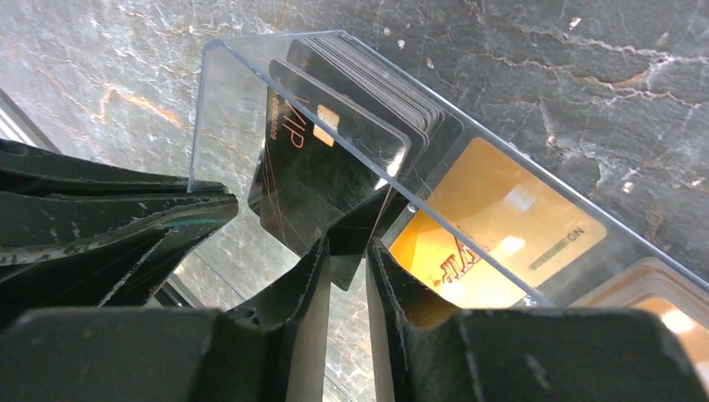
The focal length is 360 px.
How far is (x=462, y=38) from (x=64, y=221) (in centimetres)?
12.8

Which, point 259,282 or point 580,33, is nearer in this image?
point 580,33

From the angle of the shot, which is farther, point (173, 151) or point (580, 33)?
point (173, 151)

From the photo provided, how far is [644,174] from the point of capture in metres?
0.11

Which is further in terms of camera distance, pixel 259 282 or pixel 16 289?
pixel 259 282

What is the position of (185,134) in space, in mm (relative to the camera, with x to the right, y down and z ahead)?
(-110, -43, 234)

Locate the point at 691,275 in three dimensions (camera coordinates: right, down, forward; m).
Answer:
(0.107, 0.024, 0.115)

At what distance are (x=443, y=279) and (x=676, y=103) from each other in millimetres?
101

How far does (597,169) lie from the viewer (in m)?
0.12

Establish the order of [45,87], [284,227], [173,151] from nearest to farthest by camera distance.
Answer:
1. [284,227]
2. [173,151]
3. [45,87]

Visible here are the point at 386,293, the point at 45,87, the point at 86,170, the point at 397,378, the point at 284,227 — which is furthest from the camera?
the point at 45,87

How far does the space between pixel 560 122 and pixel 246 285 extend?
23.3 cm

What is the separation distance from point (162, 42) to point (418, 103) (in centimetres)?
16.6

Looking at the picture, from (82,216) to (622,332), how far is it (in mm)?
113

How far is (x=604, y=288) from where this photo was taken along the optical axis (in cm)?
12.9

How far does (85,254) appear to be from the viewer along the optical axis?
104 millimetres

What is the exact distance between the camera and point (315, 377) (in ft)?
0.33

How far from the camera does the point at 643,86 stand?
0.10m

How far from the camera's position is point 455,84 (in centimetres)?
13.0

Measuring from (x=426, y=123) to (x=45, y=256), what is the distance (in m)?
0.11

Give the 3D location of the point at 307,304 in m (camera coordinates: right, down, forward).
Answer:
(-0.011, 0.023, 0.082)

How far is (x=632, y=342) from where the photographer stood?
32 mm

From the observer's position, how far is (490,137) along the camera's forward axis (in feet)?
0.43
